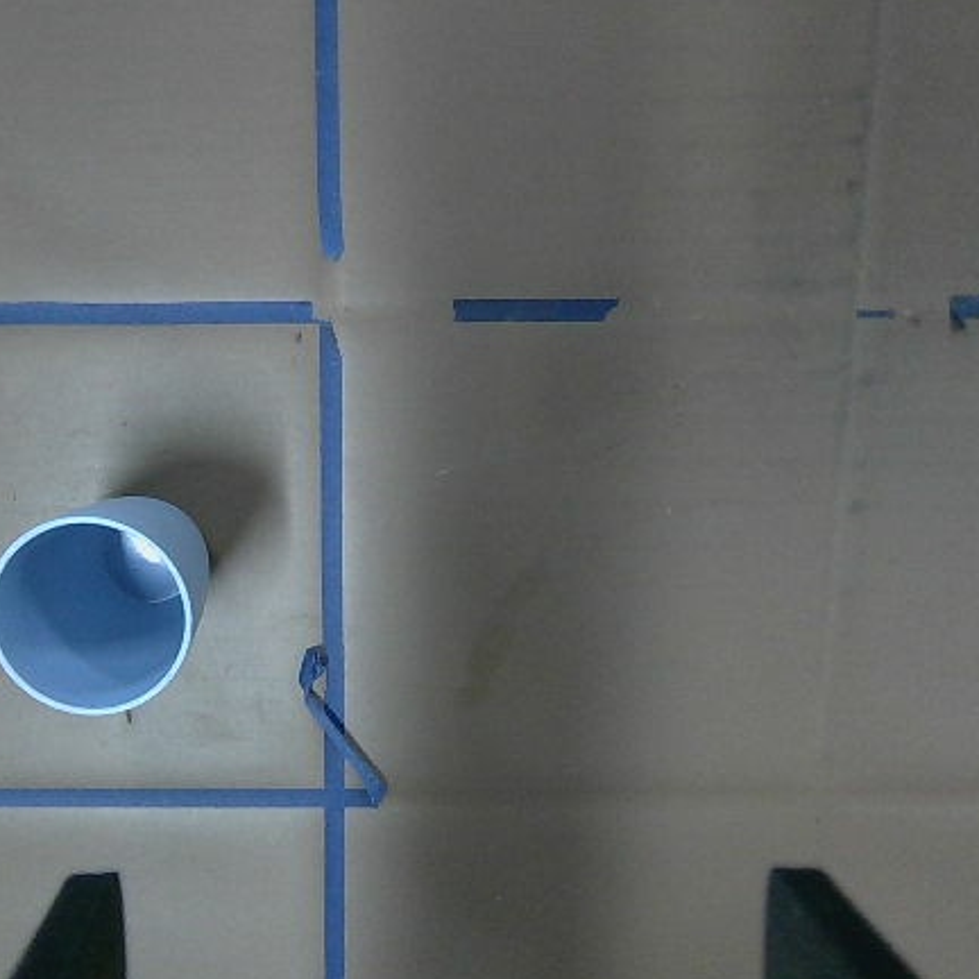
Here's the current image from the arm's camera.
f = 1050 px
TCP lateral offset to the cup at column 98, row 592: 13.8 centimetres to the left.
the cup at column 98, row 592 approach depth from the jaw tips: 32.4 centimetres.
